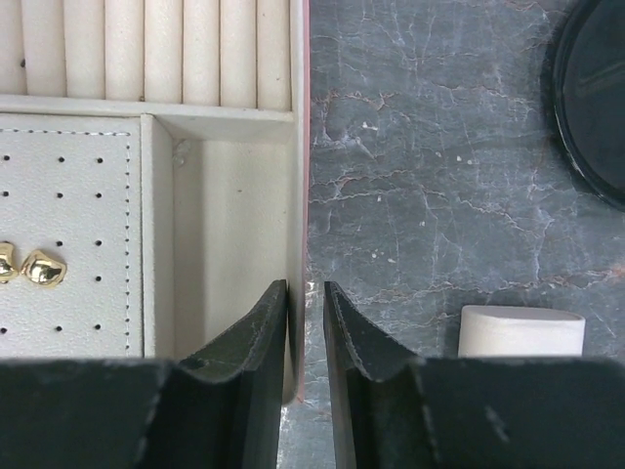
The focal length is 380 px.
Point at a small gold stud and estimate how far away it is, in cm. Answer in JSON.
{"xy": [44, 271], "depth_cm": 12.4}
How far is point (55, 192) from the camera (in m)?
0.125
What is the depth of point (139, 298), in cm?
12.8
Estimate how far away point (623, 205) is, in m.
0.227
